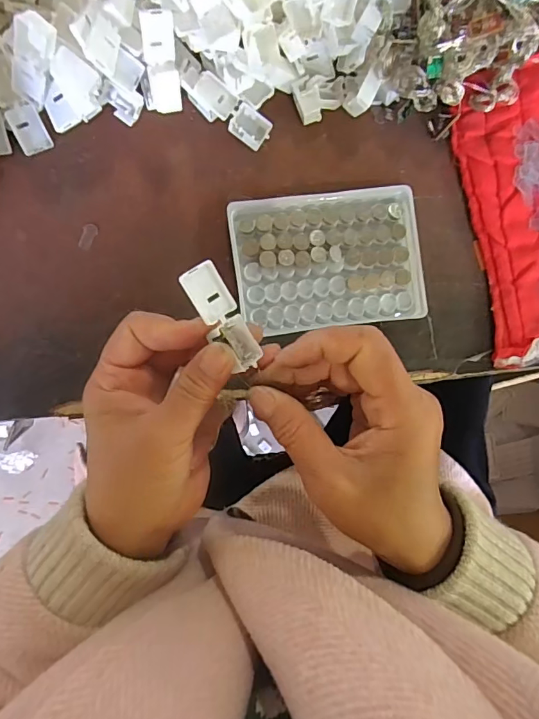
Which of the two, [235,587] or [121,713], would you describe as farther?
[235,587]

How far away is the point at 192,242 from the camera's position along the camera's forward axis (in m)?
0.322

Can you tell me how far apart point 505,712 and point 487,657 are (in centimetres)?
1.9

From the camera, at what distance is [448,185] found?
13.19 inches

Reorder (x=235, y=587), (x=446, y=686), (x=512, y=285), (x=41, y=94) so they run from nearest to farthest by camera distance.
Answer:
(x=446, y=686) < (x=235, y=587) < (x=41, y=94) < (x=512, y=285)

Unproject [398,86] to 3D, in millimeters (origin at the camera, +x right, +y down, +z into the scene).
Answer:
(88, -185, 314)

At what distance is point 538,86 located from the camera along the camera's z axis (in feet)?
1.098

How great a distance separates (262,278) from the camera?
1.054ft

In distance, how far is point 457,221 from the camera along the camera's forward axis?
33.6 cm

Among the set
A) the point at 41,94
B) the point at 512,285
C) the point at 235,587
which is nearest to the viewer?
the point at 235,587

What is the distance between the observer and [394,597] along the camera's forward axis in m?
0.229

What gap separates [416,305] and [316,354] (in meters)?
0.143

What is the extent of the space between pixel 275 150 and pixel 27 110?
0.536ft

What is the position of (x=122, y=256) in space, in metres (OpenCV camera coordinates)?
(-0.102, -0.071, 0.321)

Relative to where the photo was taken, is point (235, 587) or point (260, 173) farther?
point (260, 173)

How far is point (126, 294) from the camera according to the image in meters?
0.322

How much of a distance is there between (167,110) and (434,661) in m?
0.342

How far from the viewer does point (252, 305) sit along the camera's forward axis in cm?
32.1

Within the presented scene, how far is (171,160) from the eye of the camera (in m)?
0.323

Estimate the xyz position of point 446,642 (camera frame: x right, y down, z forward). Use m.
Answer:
(0.078, 0.125, 0.204)

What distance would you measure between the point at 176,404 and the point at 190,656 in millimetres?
114

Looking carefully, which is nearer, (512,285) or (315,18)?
(315,18)

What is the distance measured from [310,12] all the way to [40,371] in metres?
0.290
